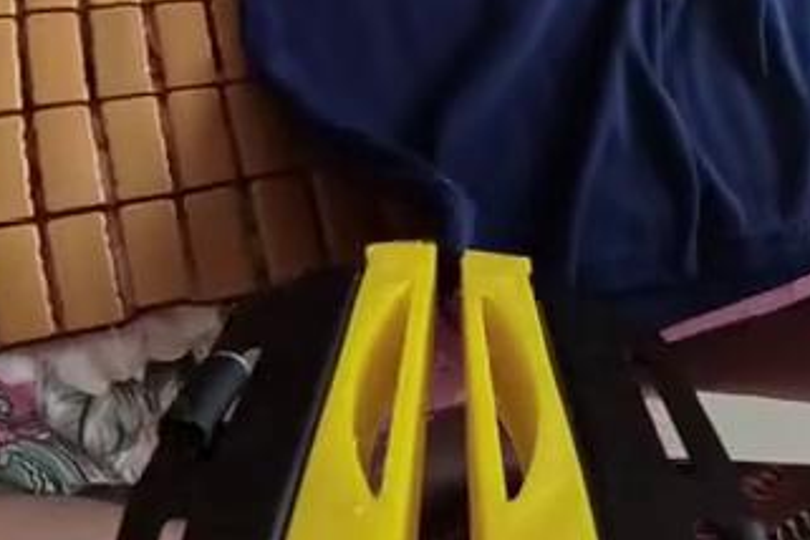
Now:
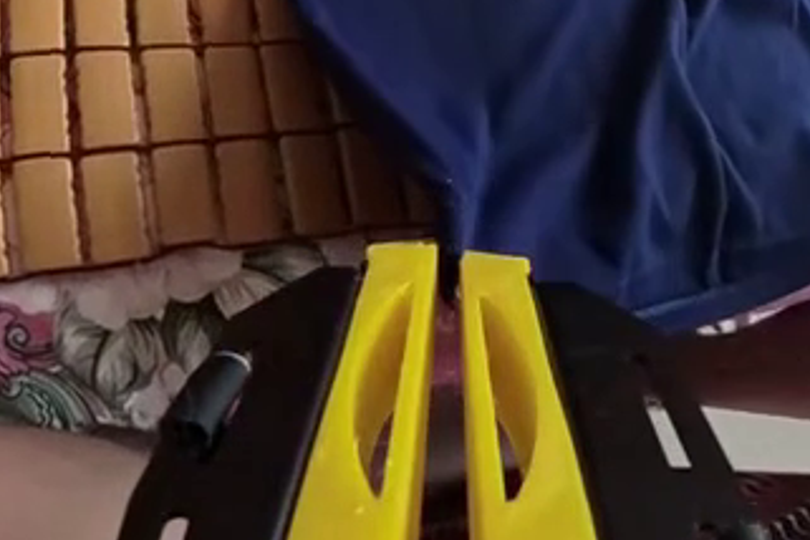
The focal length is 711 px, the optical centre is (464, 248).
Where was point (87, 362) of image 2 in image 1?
[73, 426]
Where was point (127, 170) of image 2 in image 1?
[95, 231]
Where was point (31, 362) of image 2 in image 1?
[17, 430]
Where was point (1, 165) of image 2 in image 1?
out of view
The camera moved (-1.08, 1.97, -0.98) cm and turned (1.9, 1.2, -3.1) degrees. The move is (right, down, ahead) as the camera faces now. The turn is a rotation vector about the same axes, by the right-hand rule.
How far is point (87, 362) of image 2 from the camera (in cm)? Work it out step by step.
Same point in image 1: (73, 426)
Lens distortion: too large to triangulate
Depth by eye ≈ 20.7 cm
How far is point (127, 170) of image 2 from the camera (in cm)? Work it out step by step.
Same point in image 1: (95, 231)
Lens distortion: too large to triangulate
Depth by eye ≈ 21.0 cm
